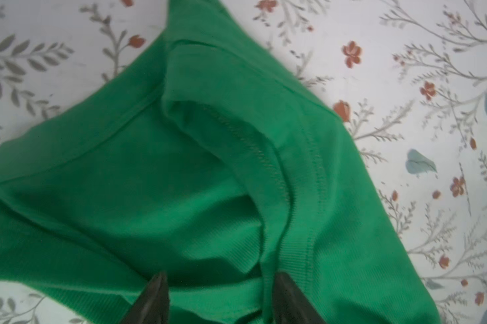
> Along the viewing direction, how far away is the green cloth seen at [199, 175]?
~13 cm.
> Shift the hand to face the green cloth: how much over and up or down?
Left by 1 cm; up by 2 cm.
